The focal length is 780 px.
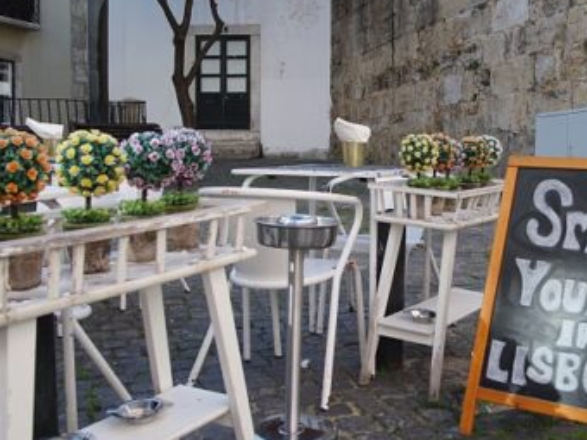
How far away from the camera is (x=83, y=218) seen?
1.97m

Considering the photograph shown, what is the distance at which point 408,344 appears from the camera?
12.9 ft

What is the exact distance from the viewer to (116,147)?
2.15m

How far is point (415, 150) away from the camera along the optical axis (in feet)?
10.6

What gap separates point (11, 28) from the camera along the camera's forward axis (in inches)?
620

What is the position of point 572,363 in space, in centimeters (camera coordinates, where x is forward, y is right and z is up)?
(259, 96, -49)

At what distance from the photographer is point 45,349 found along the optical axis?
7.26ft

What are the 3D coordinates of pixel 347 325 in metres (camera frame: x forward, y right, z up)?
(4.29, 0.31, -0.58)

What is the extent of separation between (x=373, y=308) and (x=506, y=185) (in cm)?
84

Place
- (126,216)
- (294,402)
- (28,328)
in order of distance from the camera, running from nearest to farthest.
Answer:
(28,328)
(126,216)
(294,402)

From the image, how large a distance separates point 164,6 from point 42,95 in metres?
3.65

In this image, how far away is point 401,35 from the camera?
40.9 ft

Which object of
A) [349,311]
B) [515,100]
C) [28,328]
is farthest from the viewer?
[515,100]

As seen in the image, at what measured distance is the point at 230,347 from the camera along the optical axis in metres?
2.32

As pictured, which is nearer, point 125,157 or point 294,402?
point 125,157

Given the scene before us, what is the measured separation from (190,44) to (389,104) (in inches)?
264

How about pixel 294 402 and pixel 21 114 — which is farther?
pixel 21 114

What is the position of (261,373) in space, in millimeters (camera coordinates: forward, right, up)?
(3551, -133, -692)

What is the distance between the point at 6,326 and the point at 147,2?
56.5 ft

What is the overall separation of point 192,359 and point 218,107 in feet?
47.8

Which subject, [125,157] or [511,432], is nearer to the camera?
[125,157]

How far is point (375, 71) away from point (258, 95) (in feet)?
14.6

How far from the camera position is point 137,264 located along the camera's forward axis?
214 cm
